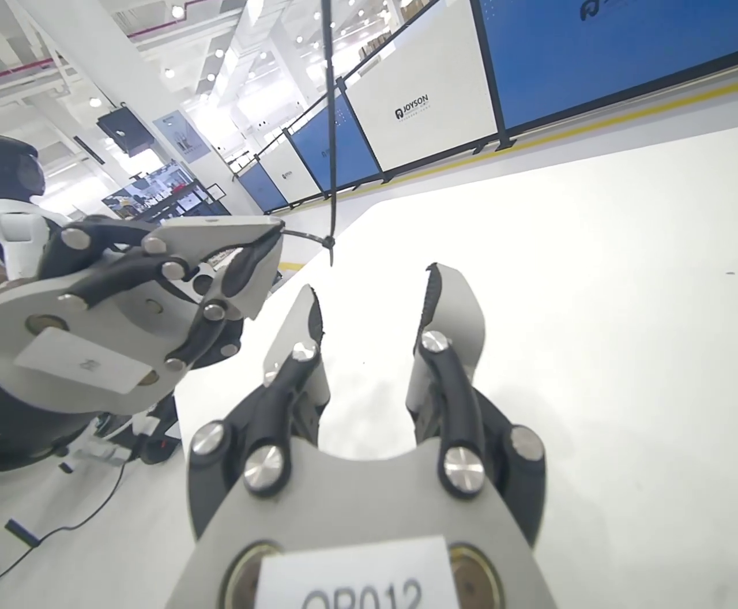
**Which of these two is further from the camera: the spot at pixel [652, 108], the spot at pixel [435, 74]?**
the spot at pixel [435, 74]

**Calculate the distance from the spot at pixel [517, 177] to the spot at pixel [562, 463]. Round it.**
~15 inches

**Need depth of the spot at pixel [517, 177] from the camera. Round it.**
~16 inches

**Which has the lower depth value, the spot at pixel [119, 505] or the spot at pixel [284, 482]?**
the spot at pixel [284, 482]

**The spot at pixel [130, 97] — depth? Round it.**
~91 inches

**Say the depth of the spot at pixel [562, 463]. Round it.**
~6 inches

